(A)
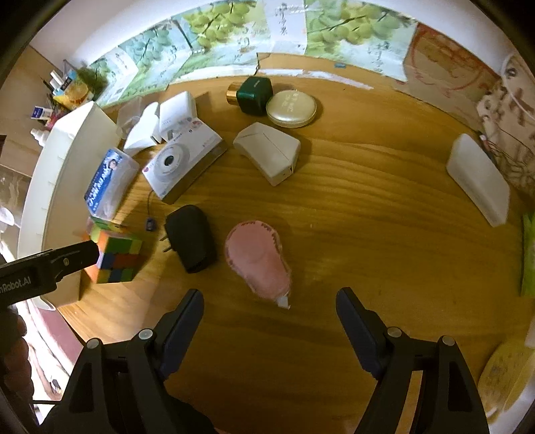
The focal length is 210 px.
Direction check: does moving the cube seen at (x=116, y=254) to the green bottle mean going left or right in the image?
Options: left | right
right

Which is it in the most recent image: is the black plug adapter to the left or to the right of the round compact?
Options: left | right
left

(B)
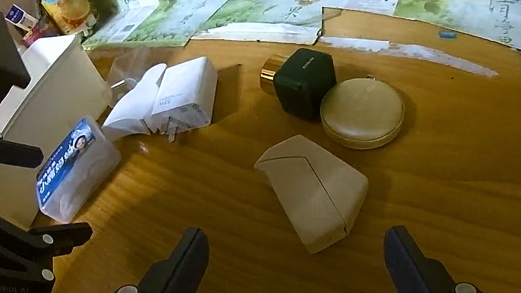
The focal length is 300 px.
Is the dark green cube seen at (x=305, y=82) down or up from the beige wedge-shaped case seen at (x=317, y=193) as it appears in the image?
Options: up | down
up

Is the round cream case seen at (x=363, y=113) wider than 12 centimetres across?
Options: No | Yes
No

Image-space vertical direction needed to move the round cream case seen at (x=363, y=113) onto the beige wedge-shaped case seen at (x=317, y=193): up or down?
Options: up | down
down

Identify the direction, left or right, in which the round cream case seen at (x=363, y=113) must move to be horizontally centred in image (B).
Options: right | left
left

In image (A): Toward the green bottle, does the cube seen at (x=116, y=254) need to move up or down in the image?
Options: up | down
up

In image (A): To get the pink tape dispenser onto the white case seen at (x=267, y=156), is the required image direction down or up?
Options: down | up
up

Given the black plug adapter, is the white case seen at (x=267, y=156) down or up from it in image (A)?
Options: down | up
up

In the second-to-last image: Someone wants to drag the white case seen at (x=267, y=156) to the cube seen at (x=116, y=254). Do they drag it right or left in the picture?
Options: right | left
left

